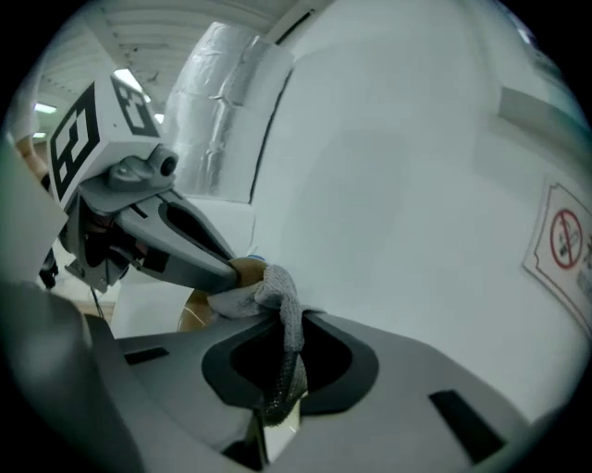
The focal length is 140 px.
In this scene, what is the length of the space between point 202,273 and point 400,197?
0.786 feet

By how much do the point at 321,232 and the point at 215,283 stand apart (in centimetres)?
21.2

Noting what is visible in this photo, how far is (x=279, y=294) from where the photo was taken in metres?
0.095

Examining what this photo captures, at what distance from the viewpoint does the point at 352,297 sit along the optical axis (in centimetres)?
21.3

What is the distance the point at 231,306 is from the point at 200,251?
5.6 centimetres

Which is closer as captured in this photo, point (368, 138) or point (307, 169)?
point (368, 138)

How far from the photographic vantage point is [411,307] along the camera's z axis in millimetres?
143

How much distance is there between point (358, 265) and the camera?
210mm

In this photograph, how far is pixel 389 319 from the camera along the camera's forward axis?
0.532ft

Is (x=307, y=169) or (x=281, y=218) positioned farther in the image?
(x=281, y=218)

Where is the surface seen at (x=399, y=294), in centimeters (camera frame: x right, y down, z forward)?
(14.1, 7.7, 15.8)

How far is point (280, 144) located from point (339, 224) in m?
0.344

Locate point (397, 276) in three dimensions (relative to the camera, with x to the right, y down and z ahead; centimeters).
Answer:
(13.8, 5.3, 16.3)

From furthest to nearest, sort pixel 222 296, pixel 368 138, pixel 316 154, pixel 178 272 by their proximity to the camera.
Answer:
pixel 316 154 → pixel 368 138 → pixel 222 296 → pixel 178 272

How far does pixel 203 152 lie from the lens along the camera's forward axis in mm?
371

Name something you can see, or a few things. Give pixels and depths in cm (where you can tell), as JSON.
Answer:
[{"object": "bowl", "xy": [196, 314]}, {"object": "cloth", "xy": [277, 300], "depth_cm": 9.6}]

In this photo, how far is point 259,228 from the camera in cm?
48.6

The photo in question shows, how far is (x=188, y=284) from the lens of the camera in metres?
0.086
